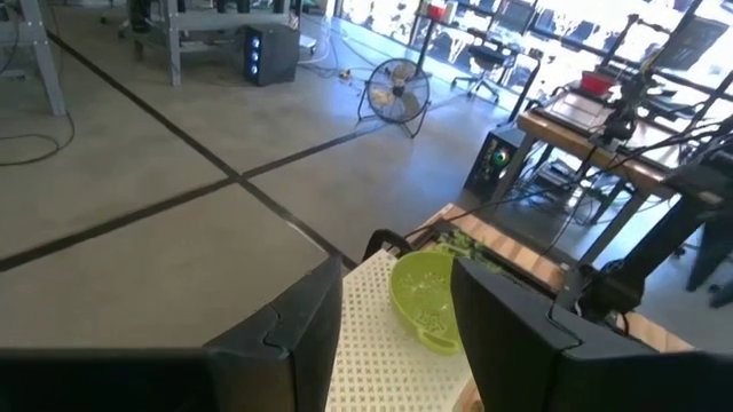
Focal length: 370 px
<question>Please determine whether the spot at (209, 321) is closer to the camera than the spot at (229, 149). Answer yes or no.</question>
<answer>Yes</answer>
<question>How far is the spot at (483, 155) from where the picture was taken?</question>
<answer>2.74 metres</answer>
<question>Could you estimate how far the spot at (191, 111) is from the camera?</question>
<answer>2.94 metres</answer>
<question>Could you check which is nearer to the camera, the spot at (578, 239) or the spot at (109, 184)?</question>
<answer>The spot at (109, 184)</answer>
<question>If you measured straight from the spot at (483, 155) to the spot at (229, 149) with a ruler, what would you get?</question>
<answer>1.84 metres</answer>
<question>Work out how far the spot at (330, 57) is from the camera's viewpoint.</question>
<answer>4.66 metres</answer>
